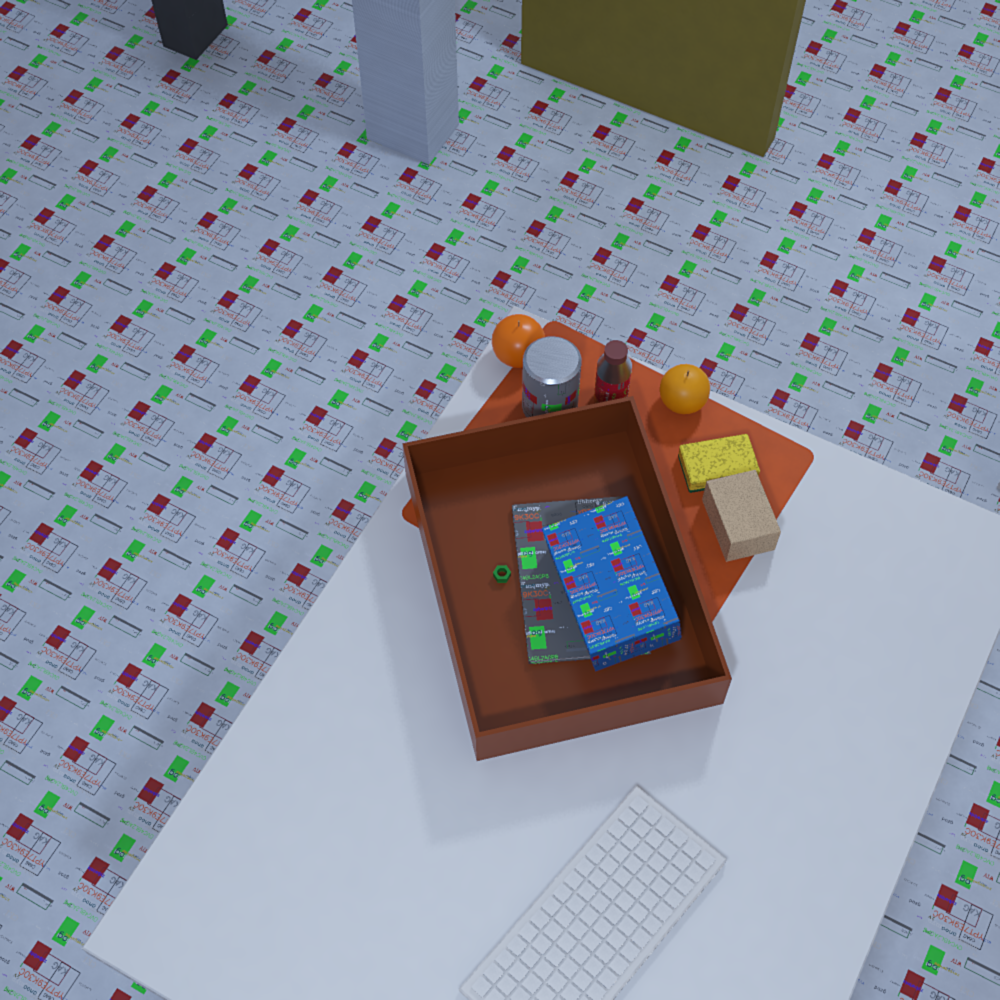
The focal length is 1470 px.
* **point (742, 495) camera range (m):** 1.83
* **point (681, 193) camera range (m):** 3.33
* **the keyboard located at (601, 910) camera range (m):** 1.60
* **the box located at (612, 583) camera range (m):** 1.73
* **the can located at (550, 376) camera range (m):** 1.84
